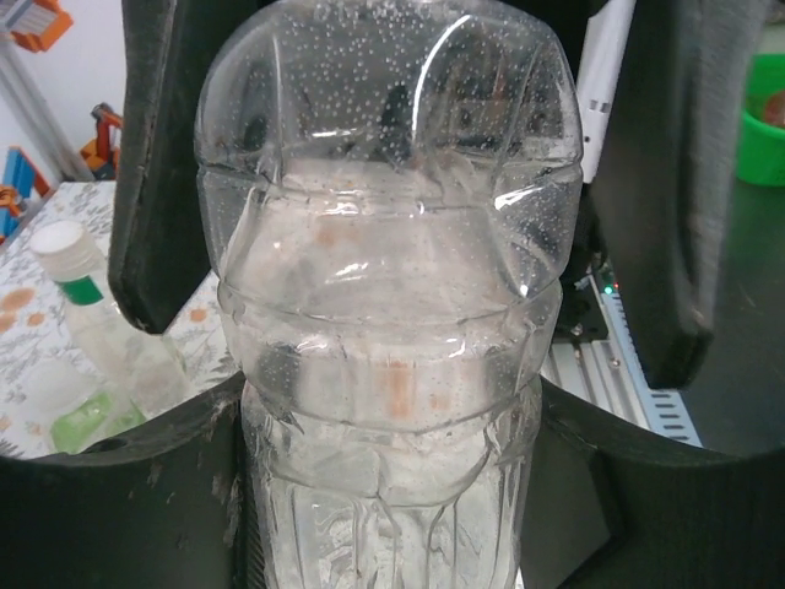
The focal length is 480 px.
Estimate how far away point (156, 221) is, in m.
0.080
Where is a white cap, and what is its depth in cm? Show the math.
Location: (66, 252)
Edge pixels: (50, 225), (81, 276)
Size in the image = √((81 - 50)² + (276 - 225)²) = 60 px
Real size ≈ 4.5 cm
Depth = focal length · real size / size in the image = 480 · 4.5 / 60 = 36.0 cm
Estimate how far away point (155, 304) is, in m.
0.082
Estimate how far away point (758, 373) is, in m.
0.475
